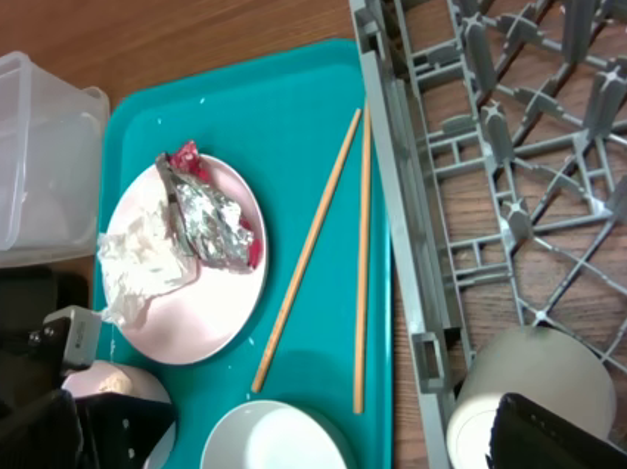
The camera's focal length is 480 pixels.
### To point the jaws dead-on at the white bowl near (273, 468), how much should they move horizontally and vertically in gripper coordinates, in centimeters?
left: 0.9; down: 24.1

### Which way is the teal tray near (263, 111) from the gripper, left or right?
left

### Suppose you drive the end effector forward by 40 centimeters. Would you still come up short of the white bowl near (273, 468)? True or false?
false

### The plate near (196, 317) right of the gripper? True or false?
false

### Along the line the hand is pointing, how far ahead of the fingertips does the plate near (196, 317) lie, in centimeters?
28.7

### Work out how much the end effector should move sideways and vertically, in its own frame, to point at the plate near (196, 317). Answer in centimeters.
left: 7.9; down: 16.6

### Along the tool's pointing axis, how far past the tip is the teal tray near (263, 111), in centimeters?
35.9

